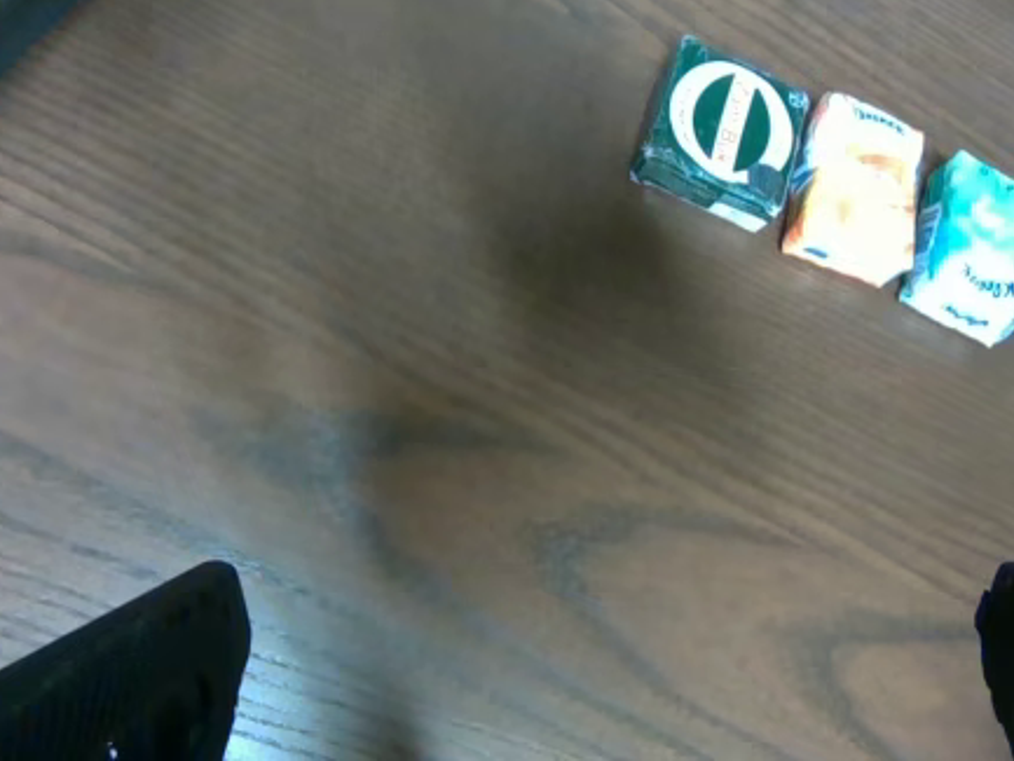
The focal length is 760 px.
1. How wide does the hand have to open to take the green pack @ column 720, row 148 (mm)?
About 61mm
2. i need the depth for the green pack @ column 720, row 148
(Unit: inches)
About 12.1in
